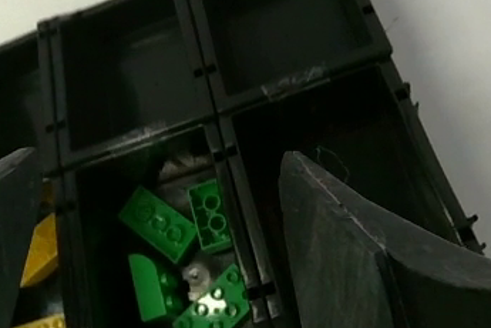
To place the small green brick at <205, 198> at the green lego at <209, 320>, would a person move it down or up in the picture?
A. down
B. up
A
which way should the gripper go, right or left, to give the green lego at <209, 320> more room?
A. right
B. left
B
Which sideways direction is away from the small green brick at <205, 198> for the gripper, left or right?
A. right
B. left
B
